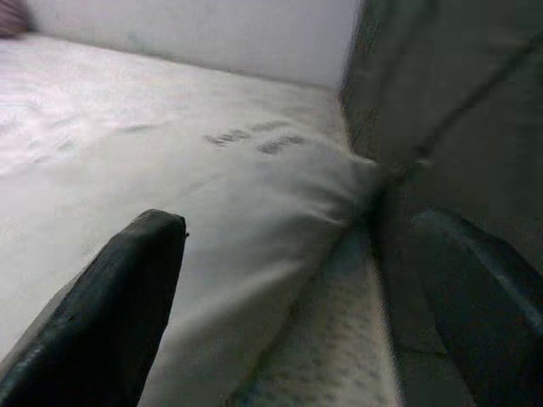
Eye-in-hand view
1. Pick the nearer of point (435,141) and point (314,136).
point (435,141)
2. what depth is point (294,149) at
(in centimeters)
42.8
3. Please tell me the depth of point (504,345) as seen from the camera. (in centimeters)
6.5
